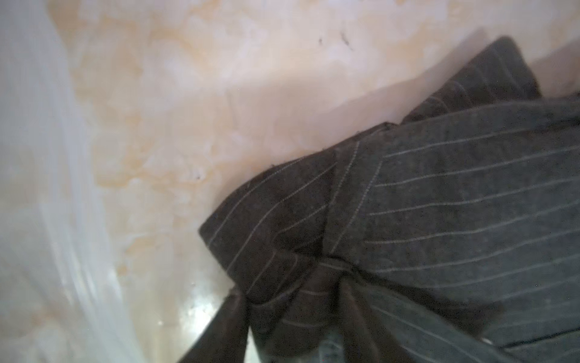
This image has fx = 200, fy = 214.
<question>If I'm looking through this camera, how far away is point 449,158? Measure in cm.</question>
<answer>~8.5 cm</answer>
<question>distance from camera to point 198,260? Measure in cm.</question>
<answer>~9.7 cm</answer>
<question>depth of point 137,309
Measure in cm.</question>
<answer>~9.6 cm</answer>
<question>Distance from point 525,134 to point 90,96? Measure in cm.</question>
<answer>~18.2 cm</answer>
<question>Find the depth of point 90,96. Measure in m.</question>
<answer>~0.085 m</answer>
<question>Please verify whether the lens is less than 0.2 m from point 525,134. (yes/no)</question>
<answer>yes</answer>
